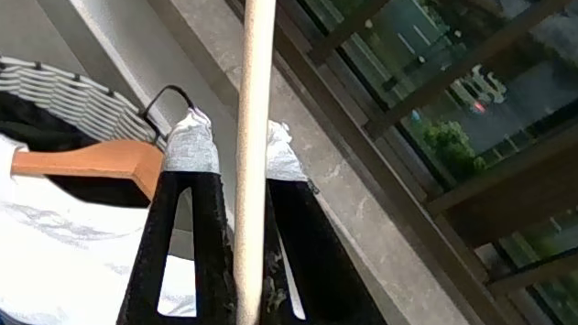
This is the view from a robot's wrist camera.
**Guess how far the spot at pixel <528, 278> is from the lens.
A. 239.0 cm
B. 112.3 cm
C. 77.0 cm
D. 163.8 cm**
C.

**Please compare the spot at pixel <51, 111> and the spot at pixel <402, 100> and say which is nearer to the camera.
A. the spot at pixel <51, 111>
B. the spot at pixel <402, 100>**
A.

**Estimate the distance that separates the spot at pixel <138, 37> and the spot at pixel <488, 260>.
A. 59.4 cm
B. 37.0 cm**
A.

